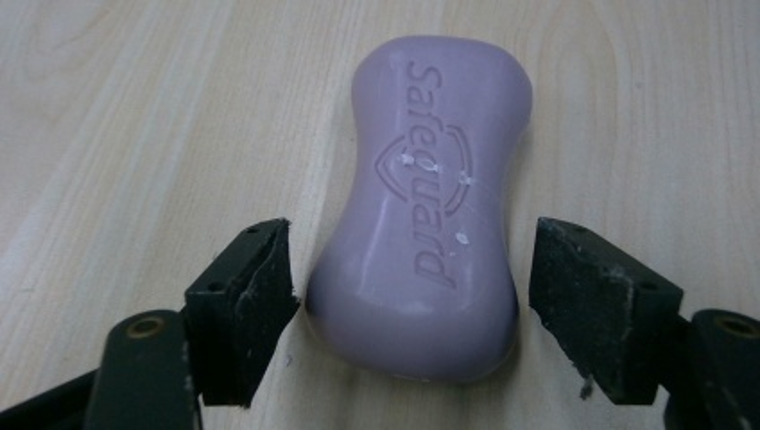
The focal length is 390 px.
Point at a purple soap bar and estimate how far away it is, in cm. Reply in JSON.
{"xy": [413, 300], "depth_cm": 8.8}
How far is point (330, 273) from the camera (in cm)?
9.5
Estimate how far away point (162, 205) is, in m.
0.13
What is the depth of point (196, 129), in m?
0.14
